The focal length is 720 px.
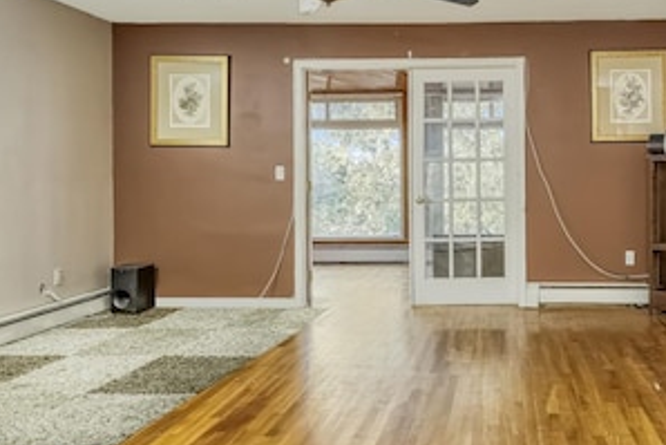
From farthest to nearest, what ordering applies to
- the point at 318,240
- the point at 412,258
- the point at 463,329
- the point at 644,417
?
1. the point at 318,240
2. the point at 412,258
3. the point at 463,329
4. the point at 644,417

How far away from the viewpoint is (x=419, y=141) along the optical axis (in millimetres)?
6120

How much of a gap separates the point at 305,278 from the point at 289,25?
215cm

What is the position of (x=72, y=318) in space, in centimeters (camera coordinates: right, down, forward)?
(-193, 72, 593)

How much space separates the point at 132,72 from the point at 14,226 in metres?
1.79

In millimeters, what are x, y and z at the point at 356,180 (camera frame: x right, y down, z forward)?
(351, -580, 9796)

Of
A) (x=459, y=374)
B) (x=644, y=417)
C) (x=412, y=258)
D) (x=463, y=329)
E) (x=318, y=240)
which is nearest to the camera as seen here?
(x=644, y=417)

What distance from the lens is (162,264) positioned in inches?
258

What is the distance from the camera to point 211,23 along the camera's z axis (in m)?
6.31

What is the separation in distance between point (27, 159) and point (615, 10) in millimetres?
4452

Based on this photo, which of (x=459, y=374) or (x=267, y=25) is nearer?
(x=459, y=374)

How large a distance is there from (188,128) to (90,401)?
124 inches

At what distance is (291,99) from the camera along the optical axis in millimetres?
6250

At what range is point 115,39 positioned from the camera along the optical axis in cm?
649

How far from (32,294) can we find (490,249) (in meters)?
3.48

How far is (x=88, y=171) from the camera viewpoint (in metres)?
6.21

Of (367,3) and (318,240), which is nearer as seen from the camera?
(367,3)

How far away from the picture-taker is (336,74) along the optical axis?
9076 millimetres

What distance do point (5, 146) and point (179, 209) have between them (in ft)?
5.17

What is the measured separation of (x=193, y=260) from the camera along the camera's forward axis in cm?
651

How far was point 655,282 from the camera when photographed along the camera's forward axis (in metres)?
5.43

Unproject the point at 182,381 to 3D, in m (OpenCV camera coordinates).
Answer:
(-0.78, 0.84, 4.08)
